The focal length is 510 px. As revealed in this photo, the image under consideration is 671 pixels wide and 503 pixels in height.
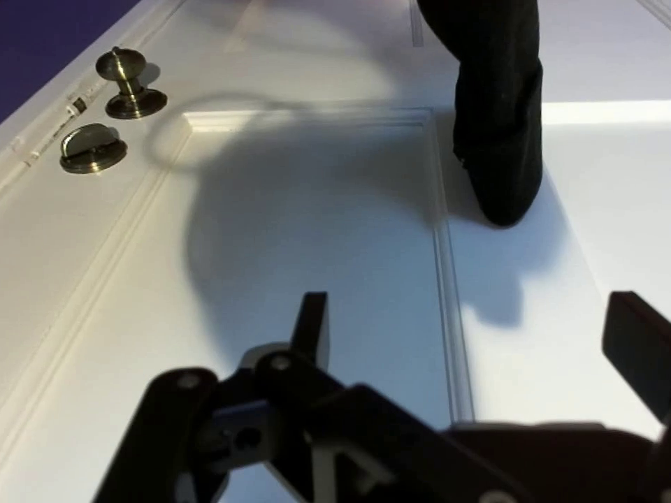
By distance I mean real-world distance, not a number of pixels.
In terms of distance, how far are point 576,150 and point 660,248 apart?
0.151 meters

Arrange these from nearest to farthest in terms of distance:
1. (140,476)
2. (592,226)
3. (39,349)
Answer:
(140,476), (39,349), (592,226)

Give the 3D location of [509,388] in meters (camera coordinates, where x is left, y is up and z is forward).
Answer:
(-0.106, -0.083, 0.305)

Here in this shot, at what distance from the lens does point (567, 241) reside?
0.400m

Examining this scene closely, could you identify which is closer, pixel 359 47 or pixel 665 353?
pixel 665 353

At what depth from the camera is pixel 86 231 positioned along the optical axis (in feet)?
1.503

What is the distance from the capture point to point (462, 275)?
380 mm

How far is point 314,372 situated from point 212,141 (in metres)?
0.498

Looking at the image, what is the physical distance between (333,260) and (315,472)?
0.317 meters

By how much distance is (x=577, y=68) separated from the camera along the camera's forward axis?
0.604m

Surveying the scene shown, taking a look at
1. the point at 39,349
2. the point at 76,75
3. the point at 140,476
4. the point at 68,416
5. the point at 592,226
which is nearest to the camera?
the point at 140,476

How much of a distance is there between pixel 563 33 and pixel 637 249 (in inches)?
16.24

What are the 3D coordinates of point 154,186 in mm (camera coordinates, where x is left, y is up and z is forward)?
(174, 62, 508)

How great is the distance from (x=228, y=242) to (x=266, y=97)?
0.242 m

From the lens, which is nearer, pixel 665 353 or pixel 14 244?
pixel 665 353

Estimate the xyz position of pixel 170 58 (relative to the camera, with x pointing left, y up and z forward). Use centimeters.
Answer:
(22.2, 26.3, 71.5)

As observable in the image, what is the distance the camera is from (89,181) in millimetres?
515

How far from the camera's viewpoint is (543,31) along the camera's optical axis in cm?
68.6

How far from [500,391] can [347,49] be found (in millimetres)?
542

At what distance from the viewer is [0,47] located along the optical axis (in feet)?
2.482

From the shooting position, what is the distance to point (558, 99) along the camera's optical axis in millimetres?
551

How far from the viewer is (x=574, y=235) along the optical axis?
0.408 m

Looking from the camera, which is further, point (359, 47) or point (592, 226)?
point (359, 47)
